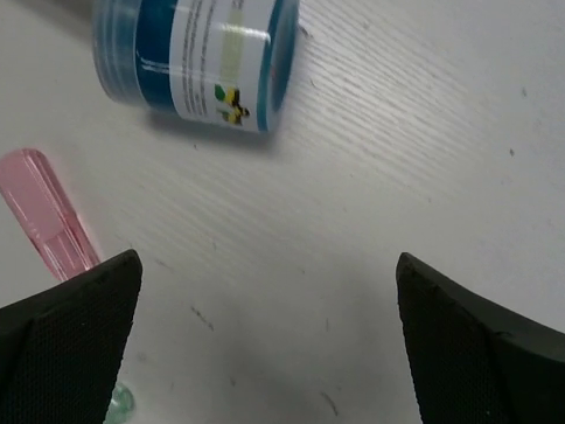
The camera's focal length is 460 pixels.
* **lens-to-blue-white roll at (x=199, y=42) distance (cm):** 16.7
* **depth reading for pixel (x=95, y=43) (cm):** 17.5
